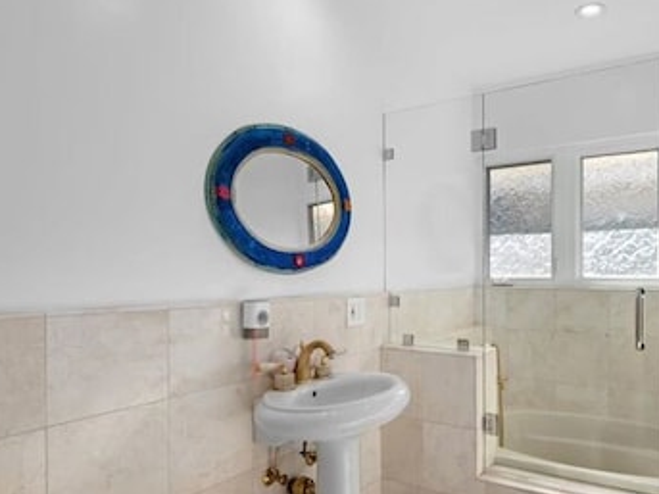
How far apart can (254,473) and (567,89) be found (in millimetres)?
2134

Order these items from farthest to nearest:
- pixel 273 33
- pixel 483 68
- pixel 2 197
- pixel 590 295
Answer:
pixel 483 68, pixel 590 295, pixel 273 33, pixel 2 197

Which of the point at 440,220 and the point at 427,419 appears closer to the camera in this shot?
the point at 427,419

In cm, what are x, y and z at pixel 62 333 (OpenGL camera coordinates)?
(-63, -22, -131)

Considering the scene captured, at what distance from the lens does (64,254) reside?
4.42 feet

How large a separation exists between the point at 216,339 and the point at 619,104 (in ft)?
6.58

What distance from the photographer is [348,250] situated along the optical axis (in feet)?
6.87

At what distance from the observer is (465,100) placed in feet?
7.66

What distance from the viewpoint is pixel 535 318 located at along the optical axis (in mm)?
2277

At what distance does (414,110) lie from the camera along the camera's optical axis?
2.38 m

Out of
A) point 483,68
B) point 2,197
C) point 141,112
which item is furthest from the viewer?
point 483,68

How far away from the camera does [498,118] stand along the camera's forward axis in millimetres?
2263

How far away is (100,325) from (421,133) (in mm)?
1680

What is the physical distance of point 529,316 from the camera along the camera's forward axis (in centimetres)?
227

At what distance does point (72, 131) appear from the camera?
1377 millimetres

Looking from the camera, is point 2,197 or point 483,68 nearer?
point 2,197

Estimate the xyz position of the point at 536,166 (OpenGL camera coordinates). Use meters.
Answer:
(1.12, 0.43, -2.36)

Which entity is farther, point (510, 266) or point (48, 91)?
point (510, 266)

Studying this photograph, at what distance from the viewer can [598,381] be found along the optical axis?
214 centimetres

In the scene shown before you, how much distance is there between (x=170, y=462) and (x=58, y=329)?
1.62 feet

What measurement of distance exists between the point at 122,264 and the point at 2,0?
0.65 metres

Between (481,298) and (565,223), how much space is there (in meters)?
0.62

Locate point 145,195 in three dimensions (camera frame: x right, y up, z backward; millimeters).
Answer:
(-501, 140, -1498)
